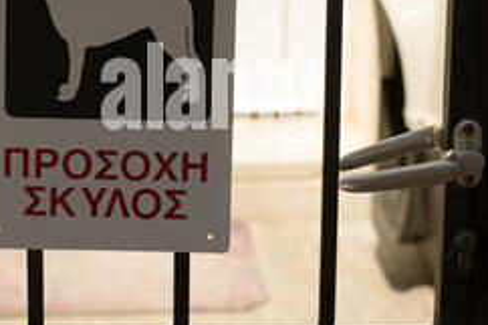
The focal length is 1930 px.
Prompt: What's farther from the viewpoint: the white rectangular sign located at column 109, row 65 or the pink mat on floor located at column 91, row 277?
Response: My answer is the pink mat on floor.

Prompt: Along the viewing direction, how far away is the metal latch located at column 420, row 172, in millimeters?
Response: It's roughly 1564 millimeters from the lens.

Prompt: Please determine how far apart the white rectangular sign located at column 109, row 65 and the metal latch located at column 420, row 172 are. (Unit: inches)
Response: Looks like 10.6 inches.

